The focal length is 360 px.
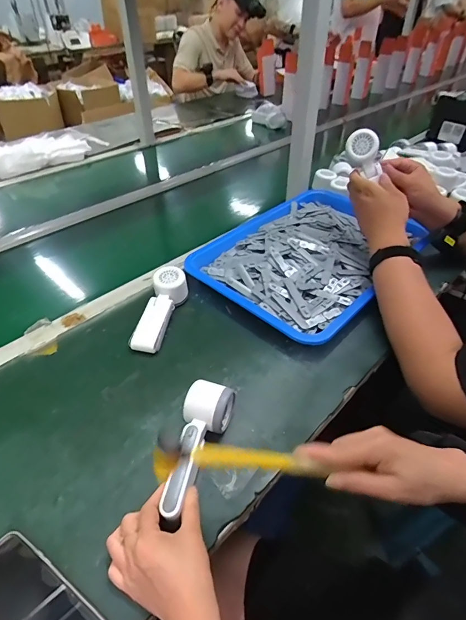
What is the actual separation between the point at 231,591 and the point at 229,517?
18.7cm

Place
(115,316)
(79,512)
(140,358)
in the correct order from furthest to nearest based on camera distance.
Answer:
1. (115,316)
2. (140,358)
3. (79,512)

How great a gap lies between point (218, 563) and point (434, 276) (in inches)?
27.23

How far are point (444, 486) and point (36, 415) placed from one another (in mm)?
490

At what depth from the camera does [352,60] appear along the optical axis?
1.827 metres

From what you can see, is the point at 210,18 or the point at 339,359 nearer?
the point at 339,359

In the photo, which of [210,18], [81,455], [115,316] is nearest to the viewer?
[81,455]

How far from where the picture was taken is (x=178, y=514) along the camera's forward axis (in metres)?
0.369

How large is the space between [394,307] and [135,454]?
430mm

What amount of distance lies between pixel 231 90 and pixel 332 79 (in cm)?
52.4

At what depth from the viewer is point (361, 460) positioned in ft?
1.098

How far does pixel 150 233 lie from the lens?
170.9 centimetres

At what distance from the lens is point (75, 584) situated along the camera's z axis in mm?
353

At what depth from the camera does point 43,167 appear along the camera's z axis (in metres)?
1.146

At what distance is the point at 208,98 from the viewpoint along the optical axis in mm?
2004

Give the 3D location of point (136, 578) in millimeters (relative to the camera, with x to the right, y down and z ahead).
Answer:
(-90, 250, 331)

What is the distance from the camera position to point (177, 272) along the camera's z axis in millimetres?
638

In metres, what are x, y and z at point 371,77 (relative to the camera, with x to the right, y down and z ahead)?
(0.768, -1.290, 1.987)

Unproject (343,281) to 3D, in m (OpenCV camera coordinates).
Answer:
(0.202, -0.052, 0.656)

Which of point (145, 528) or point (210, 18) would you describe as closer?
point (145, 528)

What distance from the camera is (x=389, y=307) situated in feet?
1.847

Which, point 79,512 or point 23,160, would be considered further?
point 23,160

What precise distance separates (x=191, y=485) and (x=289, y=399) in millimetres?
182
